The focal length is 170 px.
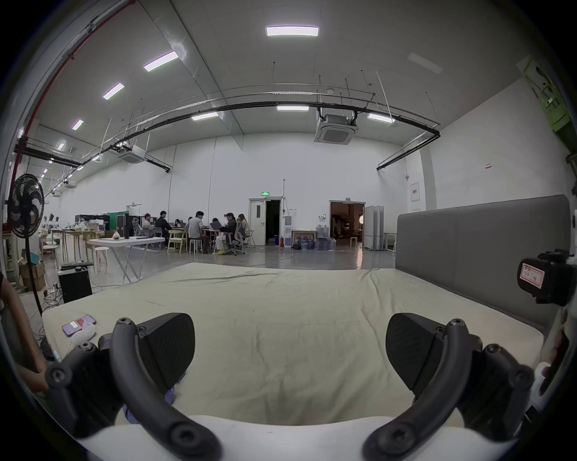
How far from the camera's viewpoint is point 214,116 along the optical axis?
5207mm

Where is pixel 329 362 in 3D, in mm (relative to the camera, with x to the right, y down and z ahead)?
(110, 357, 368)

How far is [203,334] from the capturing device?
461mm

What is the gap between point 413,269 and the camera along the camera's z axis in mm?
1098

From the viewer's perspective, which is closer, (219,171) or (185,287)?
(185,287)

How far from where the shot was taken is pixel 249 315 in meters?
0.629

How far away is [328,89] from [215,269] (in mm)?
5856

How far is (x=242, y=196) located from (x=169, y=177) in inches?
170.07

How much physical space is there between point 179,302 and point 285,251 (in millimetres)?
5667

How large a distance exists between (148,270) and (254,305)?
3.117m

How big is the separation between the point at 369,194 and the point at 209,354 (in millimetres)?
8239

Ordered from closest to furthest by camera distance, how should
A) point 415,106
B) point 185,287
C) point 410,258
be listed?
1. point 185,287
2. point 410,258
3. point 415,106

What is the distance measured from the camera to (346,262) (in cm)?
449.0

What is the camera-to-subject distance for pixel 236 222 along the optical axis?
4951 millimetres

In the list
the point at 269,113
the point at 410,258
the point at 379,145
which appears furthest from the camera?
the point at 379,145

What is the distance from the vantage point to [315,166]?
7.271 m

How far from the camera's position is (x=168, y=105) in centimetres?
390.2

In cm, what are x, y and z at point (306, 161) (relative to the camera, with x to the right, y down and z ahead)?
(81.7, -314.9, 726.7)

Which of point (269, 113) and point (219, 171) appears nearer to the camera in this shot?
point (269, 113)

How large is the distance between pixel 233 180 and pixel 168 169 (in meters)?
3.861

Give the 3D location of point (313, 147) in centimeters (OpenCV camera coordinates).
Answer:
(115.6, -386.4, 723.9)

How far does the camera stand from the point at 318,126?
12.022 feet

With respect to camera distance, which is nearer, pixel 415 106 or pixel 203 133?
pixel 415 106
